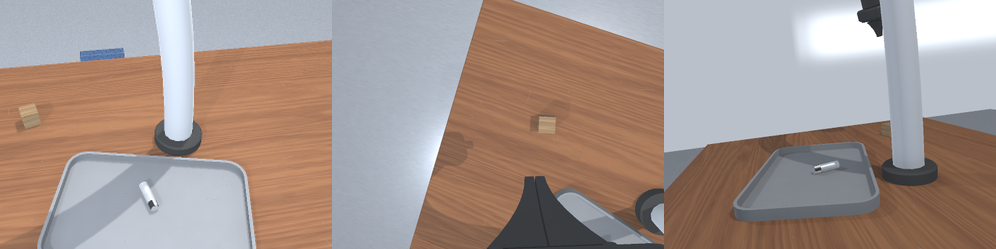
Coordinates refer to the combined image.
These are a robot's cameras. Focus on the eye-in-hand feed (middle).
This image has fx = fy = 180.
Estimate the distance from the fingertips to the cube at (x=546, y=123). about 9.3 in
